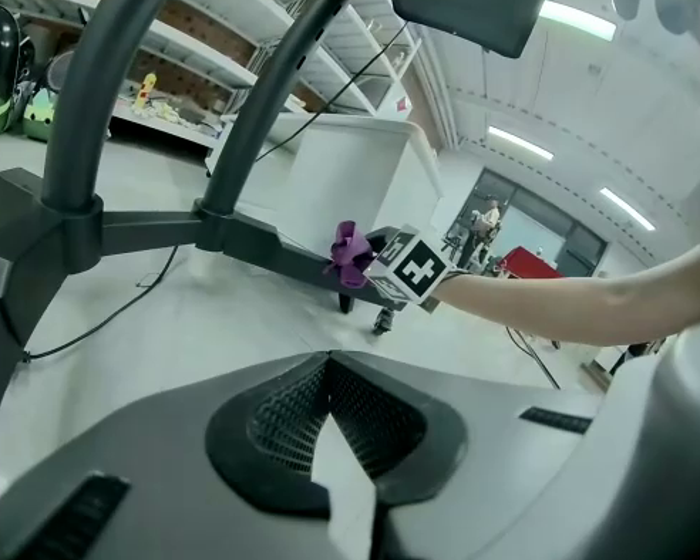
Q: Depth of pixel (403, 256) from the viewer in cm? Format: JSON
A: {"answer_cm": 24.5}
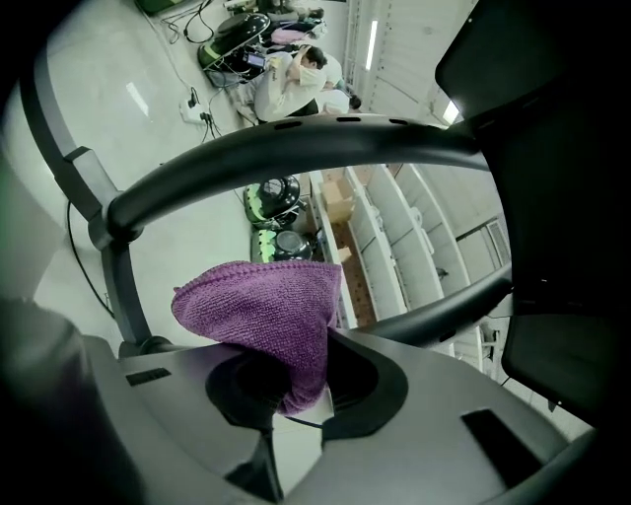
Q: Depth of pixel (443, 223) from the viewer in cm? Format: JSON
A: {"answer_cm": 127.7}
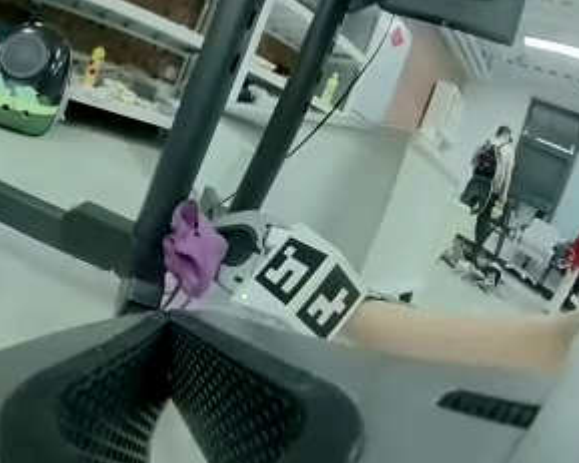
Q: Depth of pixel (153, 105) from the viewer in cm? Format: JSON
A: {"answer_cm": 129.4}
